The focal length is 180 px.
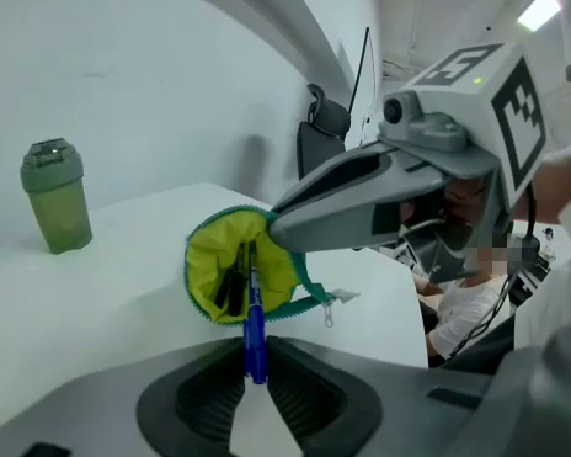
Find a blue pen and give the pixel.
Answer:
(254, 329)

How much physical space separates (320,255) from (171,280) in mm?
238

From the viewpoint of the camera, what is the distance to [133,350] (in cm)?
10.5

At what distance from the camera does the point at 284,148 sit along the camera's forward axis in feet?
3.590

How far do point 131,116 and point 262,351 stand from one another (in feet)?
1.802

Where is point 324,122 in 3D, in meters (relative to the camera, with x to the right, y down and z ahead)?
(0.158, -0.411, 0.684)

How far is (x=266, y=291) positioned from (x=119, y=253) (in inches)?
8.70

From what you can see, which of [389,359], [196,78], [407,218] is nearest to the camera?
[407,218]

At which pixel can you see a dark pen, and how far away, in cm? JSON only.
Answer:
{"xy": [235, 293], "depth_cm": 13.4}

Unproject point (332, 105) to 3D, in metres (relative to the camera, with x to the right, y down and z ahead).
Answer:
(0.209, -0.515, 0.717)

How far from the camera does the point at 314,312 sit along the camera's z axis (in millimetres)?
207

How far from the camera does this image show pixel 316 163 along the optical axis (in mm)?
678

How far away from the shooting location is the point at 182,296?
173 mm

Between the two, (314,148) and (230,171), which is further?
(230,171)

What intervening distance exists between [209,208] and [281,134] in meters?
0.792

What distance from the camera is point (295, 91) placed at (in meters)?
0.949

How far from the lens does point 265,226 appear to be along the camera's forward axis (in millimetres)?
121

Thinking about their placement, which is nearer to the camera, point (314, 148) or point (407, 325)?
point (407, 325)

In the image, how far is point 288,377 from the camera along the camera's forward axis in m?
0.075
